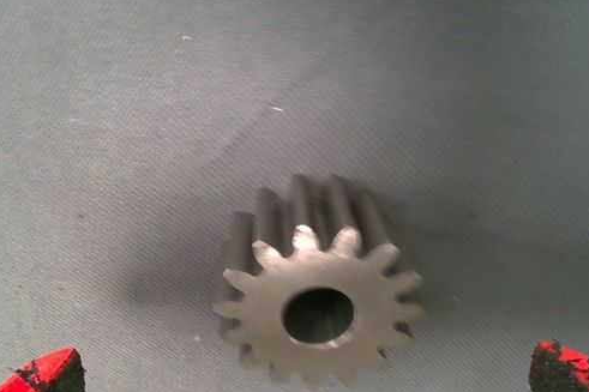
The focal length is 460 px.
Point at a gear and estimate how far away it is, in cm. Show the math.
Position in the image: (305, 324)
Edges: (257, 197), (356, 367)
Size in pixels = √((356 - 257)² + (367 - 197)²) = 197 px
Actual size ≈ 4.4 cm
Depth = focal length · actual size / size in pixels = 460 · 4.4 / 197 = 10.3 cm
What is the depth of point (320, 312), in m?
0.10
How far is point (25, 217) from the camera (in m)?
0.11
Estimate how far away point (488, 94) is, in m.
0.10
